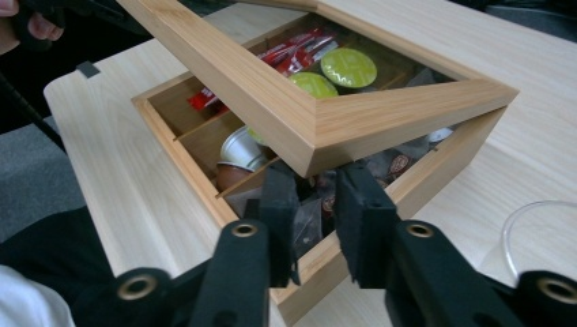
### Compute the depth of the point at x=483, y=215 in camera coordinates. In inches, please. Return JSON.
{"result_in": 10.0}

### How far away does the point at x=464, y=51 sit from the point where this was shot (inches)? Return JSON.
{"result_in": 15.9}

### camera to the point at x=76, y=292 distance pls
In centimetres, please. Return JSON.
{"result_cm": 27.3}

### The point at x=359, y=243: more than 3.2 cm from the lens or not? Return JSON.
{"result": true}

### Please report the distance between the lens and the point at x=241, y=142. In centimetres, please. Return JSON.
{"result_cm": 25.3}

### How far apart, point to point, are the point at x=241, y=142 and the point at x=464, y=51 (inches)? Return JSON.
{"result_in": 13.7}

